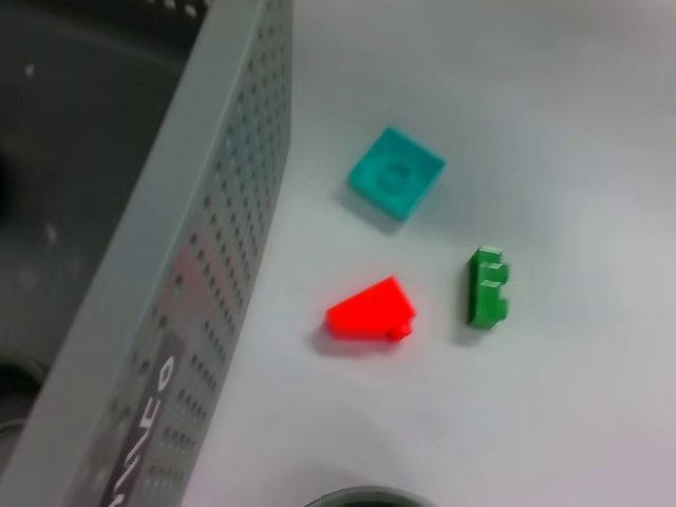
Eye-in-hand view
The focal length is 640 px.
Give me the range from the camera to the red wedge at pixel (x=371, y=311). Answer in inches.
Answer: 10.0 in
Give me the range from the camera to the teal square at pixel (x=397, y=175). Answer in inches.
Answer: 11.1 in
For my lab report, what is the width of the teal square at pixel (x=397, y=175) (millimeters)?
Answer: 33 mm
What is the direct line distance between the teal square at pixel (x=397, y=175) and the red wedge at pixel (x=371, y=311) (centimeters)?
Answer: 6.5 cm
